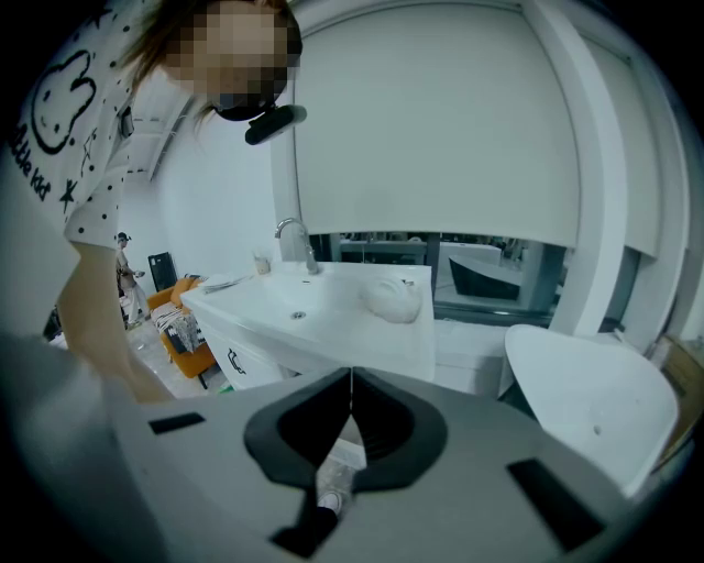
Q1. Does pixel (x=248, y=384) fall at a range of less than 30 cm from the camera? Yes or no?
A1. no

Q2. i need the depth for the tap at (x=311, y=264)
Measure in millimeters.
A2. 697 mm

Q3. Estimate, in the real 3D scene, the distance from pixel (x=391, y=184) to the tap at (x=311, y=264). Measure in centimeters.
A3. 51.5 cm

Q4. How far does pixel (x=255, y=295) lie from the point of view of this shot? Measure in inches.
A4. 27.5 in

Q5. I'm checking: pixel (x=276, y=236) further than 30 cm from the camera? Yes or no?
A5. yes

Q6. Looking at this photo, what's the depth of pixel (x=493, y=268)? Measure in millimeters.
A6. 1168 mm

